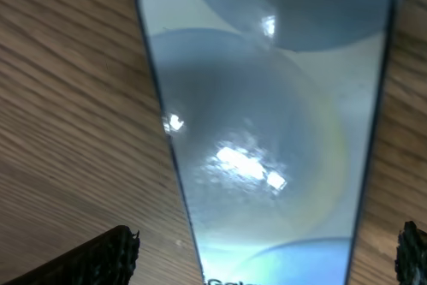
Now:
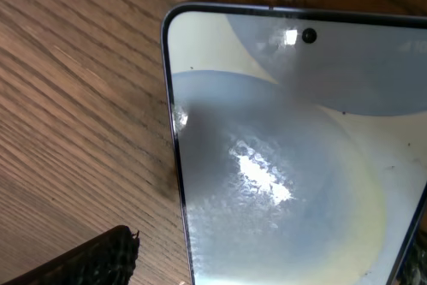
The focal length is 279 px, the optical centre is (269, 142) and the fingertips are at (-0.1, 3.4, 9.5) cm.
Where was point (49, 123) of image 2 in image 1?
[39, 104]
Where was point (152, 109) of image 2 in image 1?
[130, 78]
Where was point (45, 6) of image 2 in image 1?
out of view
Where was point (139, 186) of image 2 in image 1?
[129, 153]
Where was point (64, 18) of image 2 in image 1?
[41, 3]
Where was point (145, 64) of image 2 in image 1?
[118, 37]
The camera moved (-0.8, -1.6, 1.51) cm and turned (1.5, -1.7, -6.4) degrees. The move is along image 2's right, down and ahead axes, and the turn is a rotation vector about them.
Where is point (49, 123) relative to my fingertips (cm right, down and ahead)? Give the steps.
In image 1: (39, 104)
Lens distortion: small
Without the rotation = (39, 104) rotated by (-1.5, 1.7, 6.4) degrees = (59, 88)
Shift in y = 88 − 123 = -35 px
Pixels from centre = 88 − 142 = -54 px
Depth = (focal length × move down − pixels from centre × move ahead) / shift = (279 × (-1.6) − (-54) × 1.51) / (-35) = (-446.4 − (-81.54)) / (-35) = -364.86 / (-35) = 10.4 cm
Right of the camera = (x − centre x) × depth / focal length = (49 − 269) × 10.4 / 279 = -8.2 cm
Down from the camera = (y − centre y) × depth / focal length = (123 − 142) × 10.4 / 279 = -0.7 cm
Offset = (right, down, depth) − fingertips = (-8.2, -0.7, 10.4) − (-0.1, 3.4, 9.5) = (-8.1, -4.1, 0.9) cm
Between the fingers? no
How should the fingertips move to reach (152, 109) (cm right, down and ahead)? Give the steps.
In image 1: (130, 78)
Lens distortion: small
Without the rotation = (130, 78) rotated by (-1.5, 1.7, 6.4) degrees = (148, 72)
Shift in y = 72 − 109 = -37 px
Pixels from centre = 72 − 142 = -70 px
Depth = (focal length × move down − pixels from centre × move ahead) / shift = (279 × (-1.6) − (-70) × 1.51) / (-37) = (-446.4 − (-105.7)) / (-37) = -340.7 / (-37) = 9.2 cm
Right of the camera = (x − centre x) × depth / focal length = (152 − 269) × 9.2 / 279 = -3.9 cm
Down from the camera = (y − centre y) × depth / focal length = (109 − 142) × 9.2 / 279 = -1.1 cm
Offset = (right, down, depth) − fingertips = (-3.9, -1.1, 9.2) − (-0.1, 3.4, 9.5) = (-3.8, -4.5, -0.3) cm
Between the fingers? no
